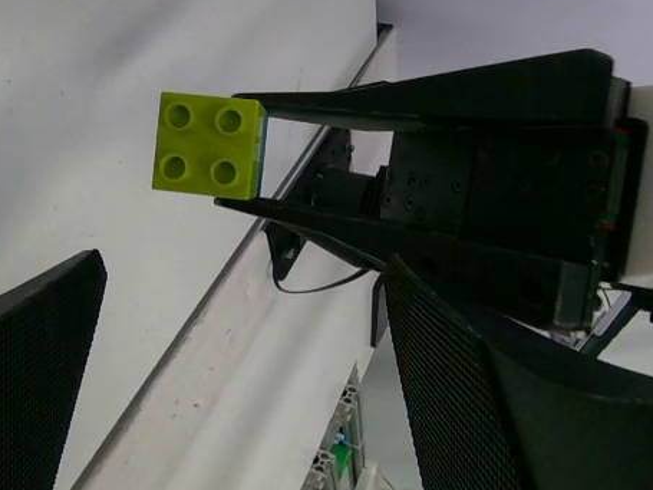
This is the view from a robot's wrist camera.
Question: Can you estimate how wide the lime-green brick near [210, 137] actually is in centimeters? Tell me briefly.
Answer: I'd put it at 3.3 centimeters.

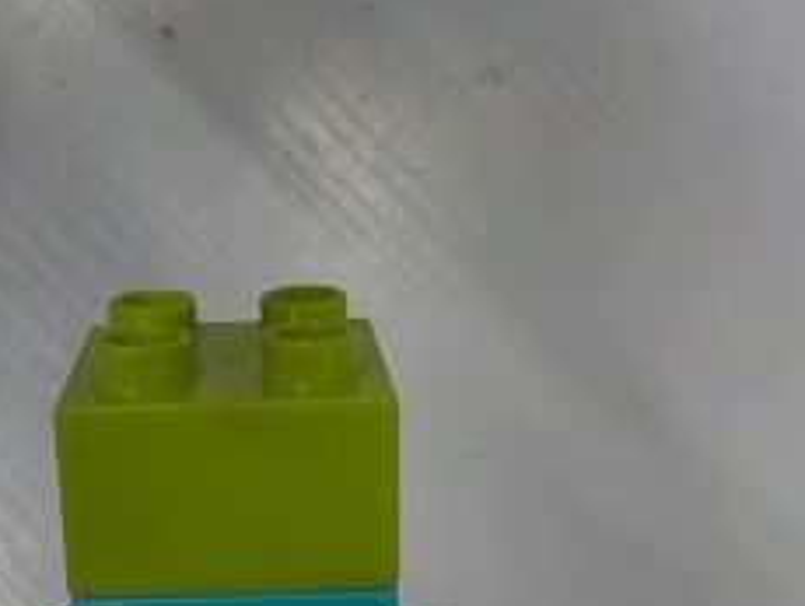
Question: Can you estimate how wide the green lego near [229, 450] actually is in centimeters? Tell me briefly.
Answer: I'd put it at 3.1 centimeters.

